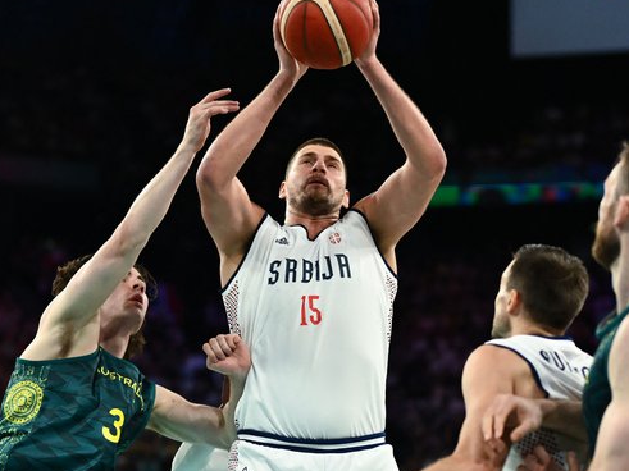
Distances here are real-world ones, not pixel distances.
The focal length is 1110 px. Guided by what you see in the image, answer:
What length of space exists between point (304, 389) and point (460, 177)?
637 inches

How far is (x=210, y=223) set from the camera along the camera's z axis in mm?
5561

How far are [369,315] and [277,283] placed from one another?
476 mm

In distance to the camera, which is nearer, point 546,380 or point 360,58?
point 546,380

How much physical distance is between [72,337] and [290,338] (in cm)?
102

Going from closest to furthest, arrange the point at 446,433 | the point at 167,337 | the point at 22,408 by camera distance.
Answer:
the point at 22,408 → the point at 446,433 → the point at 167,337

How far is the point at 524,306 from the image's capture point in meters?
4.15

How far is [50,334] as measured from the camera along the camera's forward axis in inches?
204

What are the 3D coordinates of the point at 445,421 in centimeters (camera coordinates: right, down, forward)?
(198, 283, 1677)

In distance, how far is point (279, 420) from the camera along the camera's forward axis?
5247mm

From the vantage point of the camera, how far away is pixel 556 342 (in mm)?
4037

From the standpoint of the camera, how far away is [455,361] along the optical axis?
18.6m

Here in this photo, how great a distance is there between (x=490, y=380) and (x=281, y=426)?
174cm

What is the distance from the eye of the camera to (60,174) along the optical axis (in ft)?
71.4

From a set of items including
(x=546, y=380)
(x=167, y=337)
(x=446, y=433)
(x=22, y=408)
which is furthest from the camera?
(x=167, y=337)

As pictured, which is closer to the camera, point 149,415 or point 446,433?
point 149,415

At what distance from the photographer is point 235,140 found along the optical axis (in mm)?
5442

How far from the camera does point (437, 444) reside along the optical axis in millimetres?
16252

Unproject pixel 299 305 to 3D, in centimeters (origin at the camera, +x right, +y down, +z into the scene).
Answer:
(-7, 34, 536)

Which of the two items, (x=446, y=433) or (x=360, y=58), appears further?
(x=446, y=433)

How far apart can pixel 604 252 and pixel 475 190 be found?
1767 centimetres

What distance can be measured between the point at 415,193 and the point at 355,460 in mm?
1329

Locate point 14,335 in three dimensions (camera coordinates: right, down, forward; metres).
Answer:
(-5.03, 1.69, 18.69)
